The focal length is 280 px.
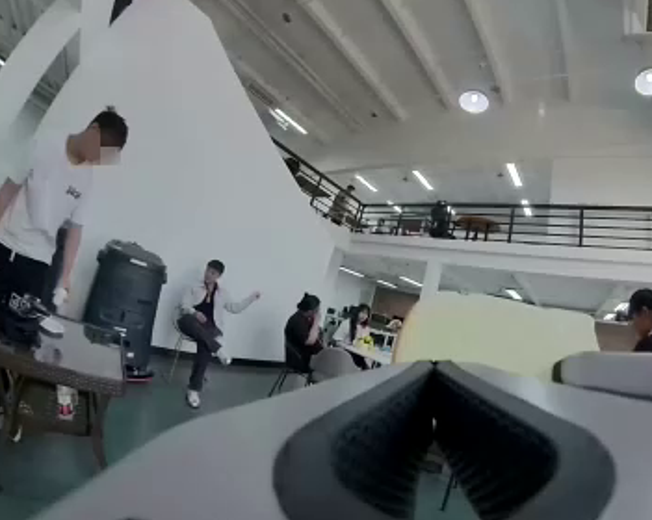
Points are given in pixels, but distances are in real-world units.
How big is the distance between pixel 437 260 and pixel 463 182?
3571mm

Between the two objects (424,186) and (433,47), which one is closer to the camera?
(433,47)

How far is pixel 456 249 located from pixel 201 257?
409.1 centimetres

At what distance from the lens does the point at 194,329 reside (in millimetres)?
2535

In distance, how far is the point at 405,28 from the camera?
159.09 inches

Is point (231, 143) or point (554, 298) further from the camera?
point (554, 298)

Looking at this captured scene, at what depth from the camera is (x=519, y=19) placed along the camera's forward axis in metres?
2.837

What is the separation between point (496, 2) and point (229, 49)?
6.242 meters

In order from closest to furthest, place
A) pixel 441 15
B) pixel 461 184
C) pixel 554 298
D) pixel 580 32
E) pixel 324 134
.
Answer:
pixel 580 32, pixel 441 15, pixel 554 298, pixel 461 184, pixel 324 134

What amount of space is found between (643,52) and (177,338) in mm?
7855

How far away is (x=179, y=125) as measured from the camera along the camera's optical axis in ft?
9.270

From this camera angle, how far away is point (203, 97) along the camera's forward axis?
291.6cm

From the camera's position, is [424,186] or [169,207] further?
[424,186]

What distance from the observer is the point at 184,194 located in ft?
9.932

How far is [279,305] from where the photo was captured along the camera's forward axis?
4.104 metres

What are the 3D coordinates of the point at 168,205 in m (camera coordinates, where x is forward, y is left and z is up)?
(2.933, 1.664, 0.521)

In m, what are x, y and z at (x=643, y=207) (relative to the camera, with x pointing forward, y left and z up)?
(2.531, -4.948, 0.725)

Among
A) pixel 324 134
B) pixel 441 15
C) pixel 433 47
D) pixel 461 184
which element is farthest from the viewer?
pixel 324 134

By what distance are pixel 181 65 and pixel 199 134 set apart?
0.775 m

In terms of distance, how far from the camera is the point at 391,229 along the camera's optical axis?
649.7 centimetres

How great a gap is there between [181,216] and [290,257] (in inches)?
61.85

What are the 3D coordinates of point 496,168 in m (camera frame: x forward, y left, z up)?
(5.896, -4.209, 2.329)

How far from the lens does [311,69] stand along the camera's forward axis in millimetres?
6130
